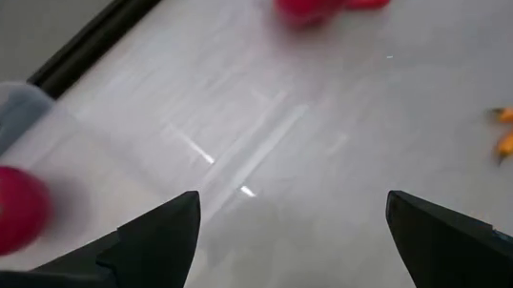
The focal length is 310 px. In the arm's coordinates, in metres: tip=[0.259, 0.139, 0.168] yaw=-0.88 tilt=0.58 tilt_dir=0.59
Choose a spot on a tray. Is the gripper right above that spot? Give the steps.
Tray: pixel (6, 111)
Where the gripper would land: (264, 222)
Offset right in the picture ≈ -0.190 m
Offset up in the picture ≈ 0.076 m
Picture right, in the arm's axes = (cos(yaw), sin(yaw)) = (cos(-0.88), sin(-0.88)) = (0.637, -0.771)
Picture up, in the arm's axes = (-sin(yaw), cos(yaw)) = (0.771, 0.637)
Move = offset right * picture right + offset up * picture up = -0.190 * (0.637, -0.771) + 0.076 * (0.771, 0.637) = (-0.062, 0.195) m
Goal = tip + move = (0.259, 0.139) + (-0.062, 0.195) = (0.197, 0.334) m
Length of the move = sqrt((-0.062)^2 + 0.195^2) = 0.205 m
Lined up (within 0.02 m)? 0.205 >= 0.02, so no
